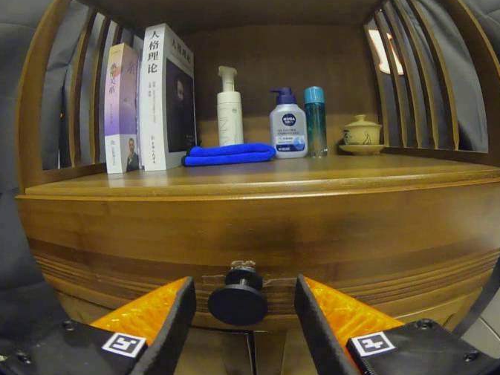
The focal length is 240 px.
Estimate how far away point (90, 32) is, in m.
0.260
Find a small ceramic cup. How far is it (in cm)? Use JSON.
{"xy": [360, 133], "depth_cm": 38.5}
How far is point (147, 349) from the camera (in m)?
0.063
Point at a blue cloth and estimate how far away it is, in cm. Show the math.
Position in the image: (238, 154)
Edge pixels: (183, 157), (275, 151)
Apparent size = √((275 - 183)² + (157 - 151)²) = 92 px
True size ≈ 13.4 cm
Distance = focal length × true size / apparent size = 240 × 13.4 / 92 = 35.0 cm
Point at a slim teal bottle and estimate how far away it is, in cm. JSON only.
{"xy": [314, 109], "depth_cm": 38.7}
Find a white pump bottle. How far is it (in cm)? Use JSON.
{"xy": [229, 98], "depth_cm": 39.0}
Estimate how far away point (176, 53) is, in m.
0.339
